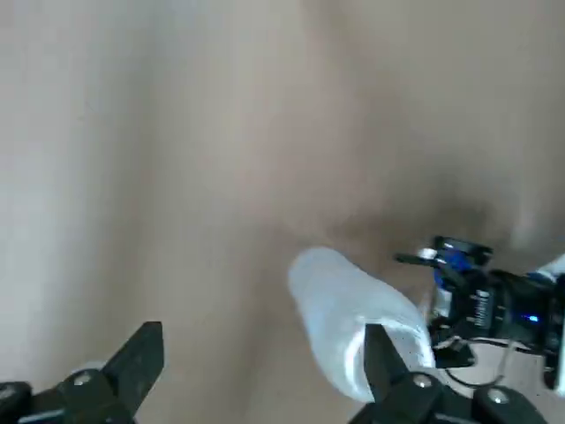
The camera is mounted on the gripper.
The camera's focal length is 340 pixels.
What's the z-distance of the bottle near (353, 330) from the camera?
~9.7 inches

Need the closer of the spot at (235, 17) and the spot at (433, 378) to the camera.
the spot at (433, 378)

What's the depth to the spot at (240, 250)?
~18.0 inches

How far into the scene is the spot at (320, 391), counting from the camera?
~18.8 inches

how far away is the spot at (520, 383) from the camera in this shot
~20.0 inches

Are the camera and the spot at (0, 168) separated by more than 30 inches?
nope

